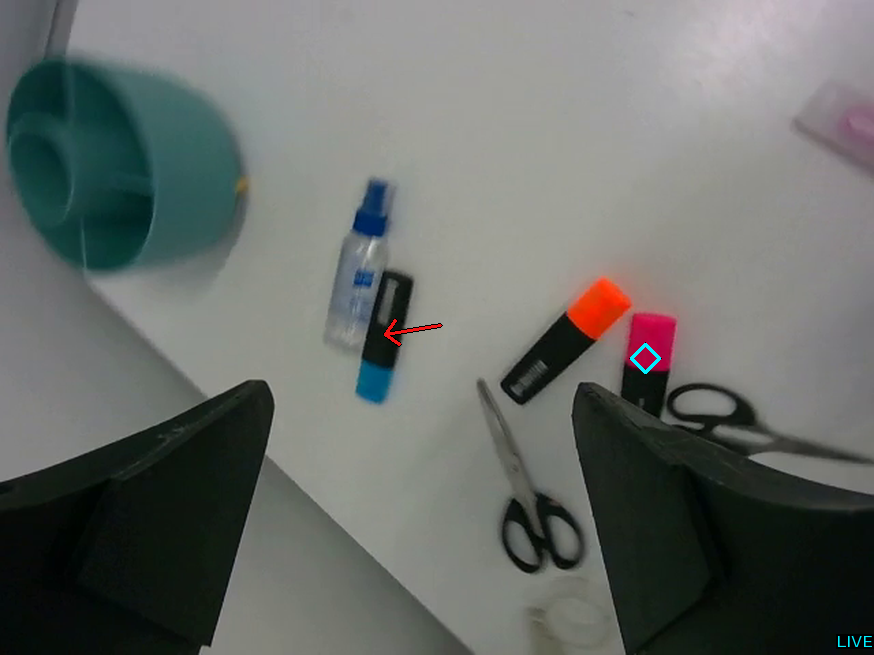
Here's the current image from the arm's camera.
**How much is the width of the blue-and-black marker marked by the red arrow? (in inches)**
1.0 inches

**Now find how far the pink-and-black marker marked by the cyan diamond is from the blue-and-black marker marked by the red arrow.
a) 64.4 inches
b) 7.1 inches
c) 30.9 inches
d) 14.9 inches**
b

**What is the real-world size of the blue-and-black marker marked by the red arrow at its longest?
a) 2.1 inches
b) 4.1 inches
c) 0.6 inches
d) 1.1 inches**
b

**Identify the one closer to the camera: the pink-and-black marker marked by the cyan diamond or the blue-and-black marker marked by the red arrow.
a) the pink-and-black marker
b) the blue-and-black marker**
a

